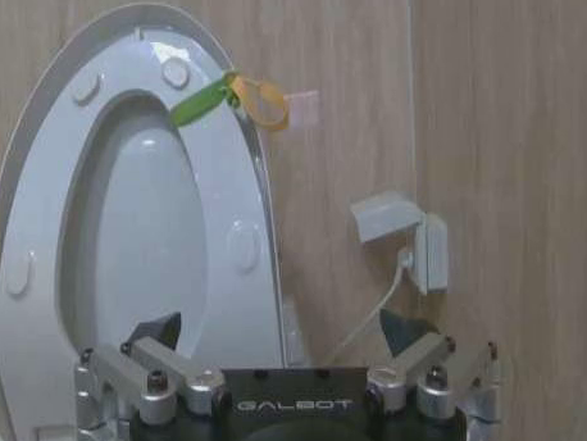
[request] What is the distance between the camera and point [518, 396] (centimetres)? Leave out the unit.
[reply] 58.8
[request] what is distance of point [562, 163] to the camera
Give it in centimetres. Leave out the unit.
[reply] 46.9
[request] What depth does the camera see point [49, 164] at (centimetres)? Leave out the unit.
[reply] 54.5
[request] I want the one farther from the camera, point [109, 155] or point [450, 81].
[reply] point [450, 81]
